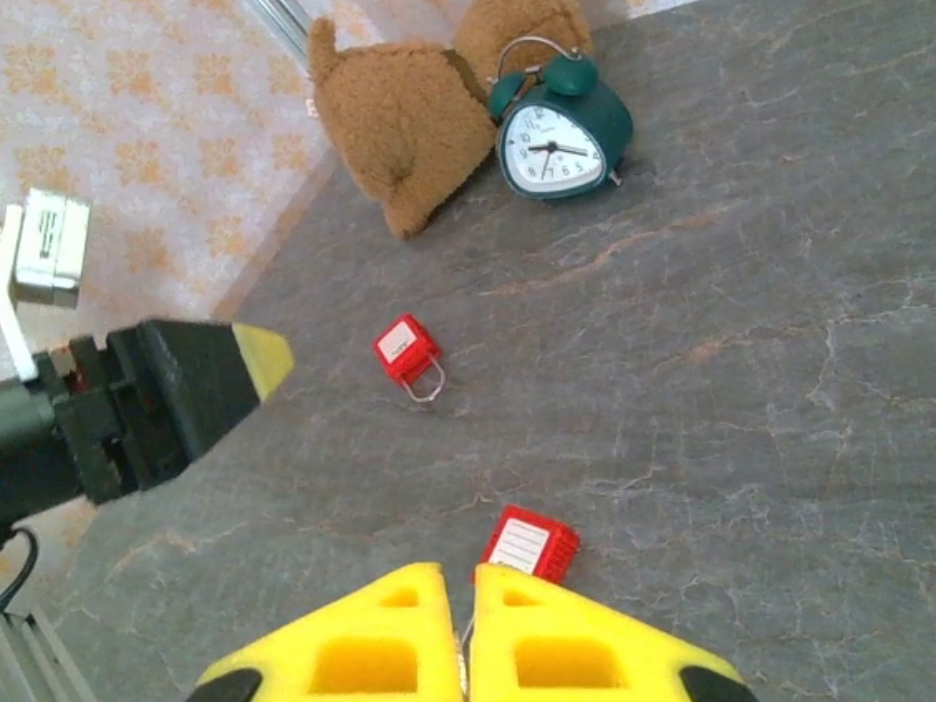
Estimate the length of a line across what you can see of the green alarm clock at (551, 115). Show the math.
Physical span ≈ 8.4 cm
Edge pixels: (501, 125), (621, 102)
Span in pixels = √((621 - 501)² + (125 - 102)²) = 122 px
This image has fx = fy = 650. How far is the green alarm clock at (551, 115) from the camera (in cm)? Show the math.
Depth = focal length · physical span / span in pixels = 650 · 8.4 / 122 = 44.8 cm
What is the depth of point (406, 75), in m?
0.516
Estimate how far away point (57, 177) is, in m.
0.654
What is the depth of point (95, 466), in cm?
23.6
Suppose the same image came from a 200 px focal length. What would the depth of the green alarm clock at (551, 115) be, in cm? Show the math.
Depth = focal length · physical span / span in pixels = 200 · 8.4 / 122 = 13.8 cm
